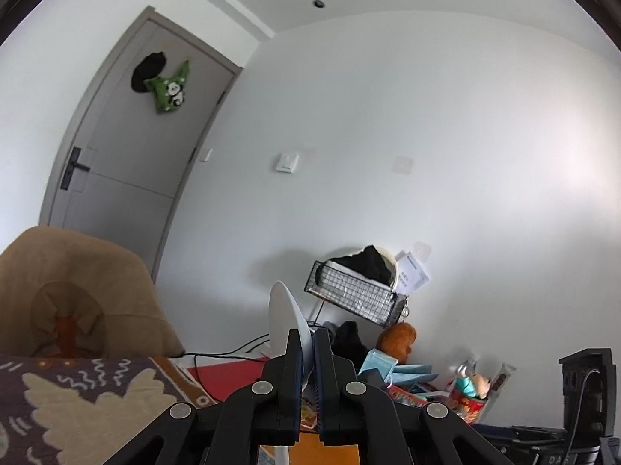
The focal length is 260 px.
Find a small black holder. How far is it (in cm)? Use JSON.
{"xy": [372, 301], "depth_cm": 60.7}
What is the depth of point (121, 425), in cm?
23.7
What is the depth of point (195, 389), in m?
0.39
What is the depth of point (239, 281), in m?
1.06
